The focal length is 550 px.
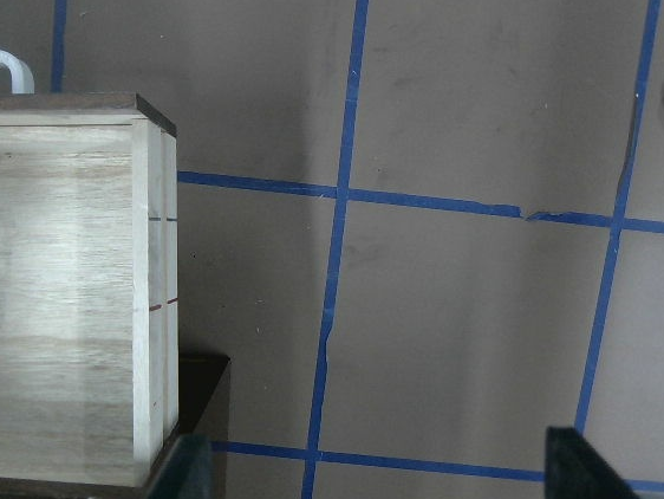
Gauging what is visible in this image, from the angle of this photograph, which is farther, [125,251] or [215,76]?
[215,76]

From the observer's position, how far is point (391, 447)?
0.502m

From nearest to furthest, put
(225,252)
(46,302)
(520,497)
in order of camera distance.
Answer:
(46,302) < (225,252) < (520,497)

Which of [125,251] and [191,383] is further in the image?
[191,383]

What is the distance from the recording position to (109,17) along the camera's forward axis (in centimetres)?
44.1

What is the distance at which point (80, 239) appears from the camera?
1.168ft

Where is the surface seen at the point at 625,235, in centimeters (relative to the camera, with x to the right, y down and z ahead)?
(25.4, -1.2, 47.3)

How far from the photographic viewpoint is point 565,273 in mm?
478

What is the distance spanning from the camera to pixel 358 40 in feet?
1.461

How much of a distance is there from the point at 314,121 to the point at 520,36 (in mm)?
182

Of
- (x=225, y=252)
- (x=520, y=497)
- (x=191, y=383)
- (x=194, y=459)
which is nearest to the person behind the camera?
(x=194, y=459)

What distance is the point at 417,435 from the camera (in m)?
0.500

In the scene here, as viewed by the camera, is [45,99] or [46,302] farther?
[46,302]

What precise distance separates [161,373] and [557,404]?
1.159 ft

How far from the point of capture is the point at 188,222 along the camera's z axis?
46.8cm

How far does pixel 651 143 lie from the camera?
0.461 meters

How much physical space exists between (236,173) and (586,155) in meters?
0.296

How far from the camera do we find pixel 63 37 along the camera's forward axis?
0.443 meters

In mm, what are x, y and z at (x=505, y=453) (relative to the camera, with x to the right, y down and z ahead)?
(158, 187, 503)

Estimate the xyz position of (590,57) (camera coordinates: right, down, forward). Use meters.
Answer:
(0.213, -0.158, 0.449)

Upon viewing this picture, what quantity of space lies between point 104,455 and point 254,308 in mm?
168

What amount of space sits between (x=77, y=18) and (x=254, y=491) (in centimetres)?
43.6

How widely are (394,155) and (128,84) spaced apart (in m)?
0.227
